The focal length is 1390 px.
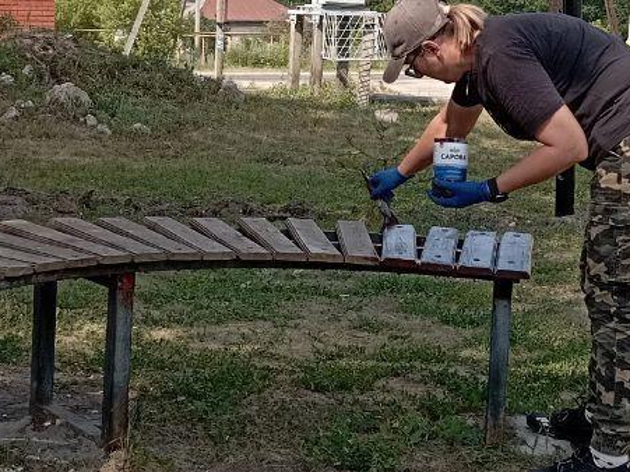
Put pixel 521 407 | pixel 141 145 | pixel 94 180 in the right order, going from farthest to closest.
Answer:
pixel 141 145, pixel 94 180, pixel 521 407

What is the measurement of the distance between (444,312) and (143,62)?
40.9 feet

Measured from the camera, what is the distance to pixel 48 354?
191 inches

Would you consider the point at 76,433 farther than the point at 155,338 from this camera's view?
No

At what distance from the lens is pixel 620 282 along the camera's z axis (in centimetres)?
439

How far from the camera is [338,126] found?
59.7 ft

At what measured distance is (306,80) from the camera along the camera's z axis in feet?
94.1

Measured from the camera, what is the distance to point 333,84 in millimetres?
26341

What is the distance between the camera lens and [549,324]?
22.6 feet

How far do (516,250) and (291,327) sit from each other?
6.20ft

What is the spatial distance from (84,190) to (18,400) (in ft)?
18.8

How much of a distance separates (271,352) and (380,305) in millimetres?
1300

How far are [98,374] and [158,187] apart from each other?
563cm

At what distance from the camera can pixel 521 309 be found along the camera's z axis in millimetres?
7259

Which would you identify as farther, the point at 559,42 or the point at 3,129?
the point at 3,129

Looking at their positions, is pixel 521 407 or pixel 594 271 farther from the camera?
pixel 521 407

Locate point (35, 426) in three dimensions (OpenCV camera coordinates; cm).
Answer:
(-97, 66, 482)

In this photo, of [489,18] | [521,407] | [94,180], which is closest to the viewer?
[489,18]

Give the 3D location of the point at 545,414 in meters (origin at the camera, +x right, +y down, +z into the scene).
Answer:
(0.85, 0.65, 5.20)

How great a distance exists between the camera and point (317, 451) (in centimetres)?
466

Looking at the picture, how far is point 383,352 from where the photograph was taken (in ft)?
19.9

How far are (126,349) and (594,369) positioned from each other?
1.52 m

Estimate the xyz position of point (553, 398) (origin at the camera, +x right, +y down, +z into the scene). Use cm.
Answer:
(92, 63, 545)
